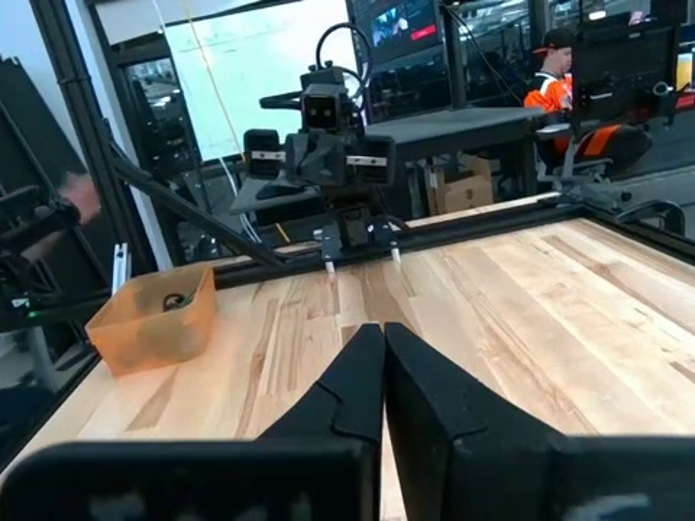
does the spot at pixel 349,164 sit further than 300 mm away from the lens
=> Yep.
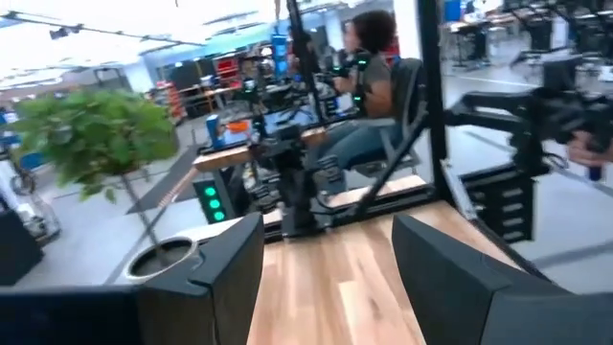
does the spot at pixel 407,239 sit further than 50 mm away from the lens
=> Yep.
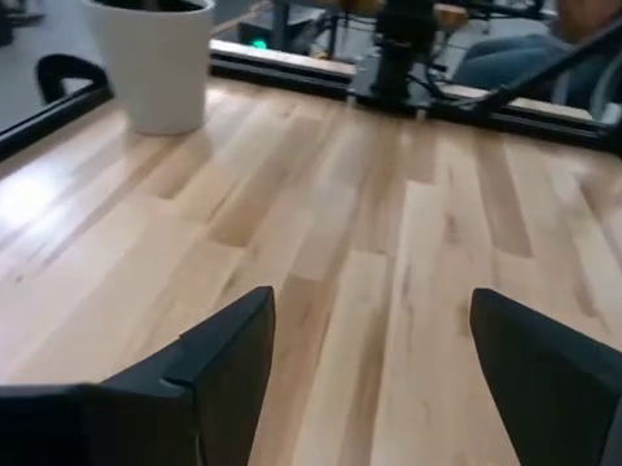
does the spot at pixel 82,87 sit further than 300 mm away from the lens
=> Yep.
